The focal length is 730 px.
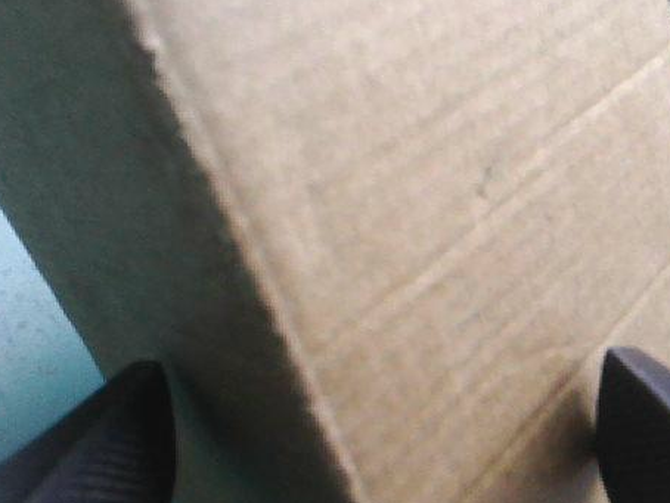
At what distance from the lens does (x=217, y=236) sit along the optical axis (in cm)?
8.3

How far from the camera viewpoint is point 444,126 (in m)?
0.102

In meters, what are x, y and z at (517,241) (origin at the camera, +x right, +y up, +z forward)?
(0.028, 0.002, 0.113)

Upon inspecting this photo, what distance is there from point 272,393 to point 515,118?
0.184 ft

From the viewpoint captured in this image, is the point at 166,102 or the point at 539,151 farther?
the point at 539,151

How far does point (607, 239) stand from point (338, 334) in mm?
64

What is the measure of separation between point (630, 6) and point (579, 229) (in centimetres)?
4.8

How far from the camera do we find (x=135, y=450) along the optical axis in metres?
0.105

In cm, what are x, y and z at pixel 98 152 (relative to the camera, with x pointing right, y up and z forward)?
(-3.0, 1.3, 9.6)

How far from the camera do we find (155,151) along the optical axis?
3.27 inches

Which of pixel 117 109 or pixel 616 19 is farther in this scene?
pixel 616 19

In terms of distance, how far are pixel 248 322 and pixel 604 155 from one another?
0.077 metres

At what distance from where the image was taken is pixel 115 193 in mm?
99

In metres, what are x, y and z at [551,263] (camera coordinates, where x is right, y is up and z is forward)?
(0.036, -0.002, 0.118)

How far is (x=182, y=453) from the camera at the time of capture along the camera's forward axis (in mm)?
144

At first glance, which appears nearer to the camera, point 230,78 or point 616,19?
point 230,78

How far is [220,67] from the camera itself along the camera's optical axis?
0.080m

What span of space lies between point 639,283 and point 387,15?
76 millimetres

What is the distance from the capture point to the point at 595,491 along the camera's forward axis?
0.127 metres

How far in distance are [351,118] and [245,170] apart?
0.017 m

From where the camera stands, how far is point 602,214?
12.9 cm
